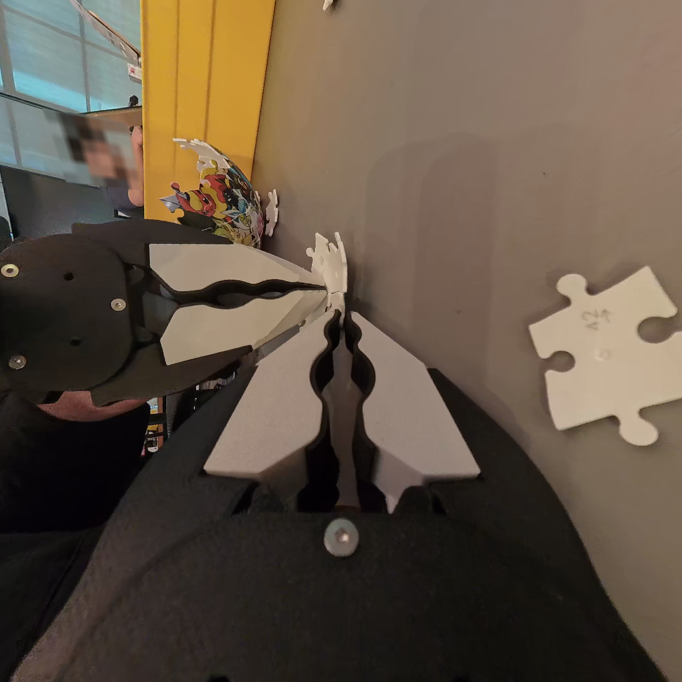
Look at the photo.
### How far into the scene is point <225, 72>, counting from the camera in centimetres? A rough figure will do.
27 cm.

### Say which is more distant from the camera: point <631, 580> or point <64, 586>.
Point <64, 586>.

### distance from camera to point <661, 92> in centimetres? A rough figure will do.
6 cm.

### I'm wondering how far point <225, 72> is from point <64, 586>. (in centimetres) A rough figure will do.
42 cm.

### the camera and point <253, 315> more than 10 cm apart? (yes/no)
Yes.

### How far off is point <649, 412> from whoever took this picture in centimetres? A rough figure will do.
6 cm.

